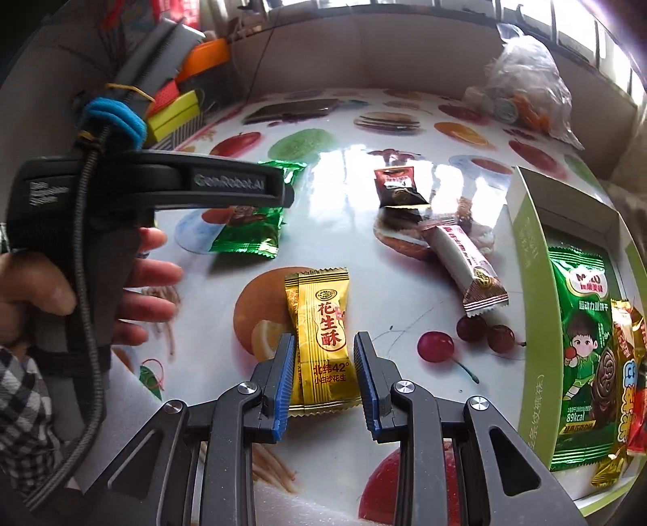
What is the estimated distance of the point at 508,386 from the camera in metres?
0.098

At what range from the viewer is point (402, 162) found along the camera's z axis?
0.224m

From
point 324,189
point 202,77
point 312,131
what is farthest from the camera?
point 202,77

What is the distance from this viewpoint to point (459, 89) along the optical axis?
0.361 metres

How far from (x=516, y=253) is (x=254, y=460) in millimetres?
216

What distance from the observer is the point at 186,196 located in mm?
79

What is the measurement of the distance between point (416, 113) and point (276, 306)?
358 mm

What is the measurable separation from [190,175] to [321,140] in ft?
0.798

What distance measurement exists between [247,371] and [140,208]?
0.335 ft

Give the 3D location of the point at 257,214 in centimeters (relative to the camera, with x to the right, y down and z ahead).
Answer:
(-4.9, -4.7, 18.4)

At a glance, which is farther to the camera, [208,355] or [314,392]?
[208,355]

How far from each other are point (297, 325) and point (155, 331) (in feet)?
0.392

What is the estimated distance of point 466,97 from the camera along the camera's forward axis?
31.5 centimetres

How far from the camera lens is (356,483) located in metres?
0.088

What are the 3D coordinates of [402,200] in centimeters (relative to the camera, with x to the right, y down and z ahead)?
(6.0, -5.6, 17.2)

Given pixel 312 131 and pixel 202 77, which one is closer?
pixel 312 131

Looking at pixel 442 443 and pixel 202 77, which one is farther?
pixel 202 77

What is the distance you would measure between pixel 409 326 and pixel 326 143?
237 mm

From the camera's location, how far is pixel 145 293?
0.180m

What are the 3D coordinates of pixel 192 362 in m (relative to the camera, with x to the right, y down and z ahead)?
(-0.083, 0.056, 0.138)

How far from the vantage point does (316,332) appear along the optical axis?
11.9 cm

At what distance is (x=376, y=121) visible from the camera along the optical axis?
0.976 ft

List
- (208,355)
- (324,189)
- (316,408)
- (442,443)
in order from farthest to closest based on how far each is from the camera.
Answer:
(324,189), (208,355), (316,408), (442,443)
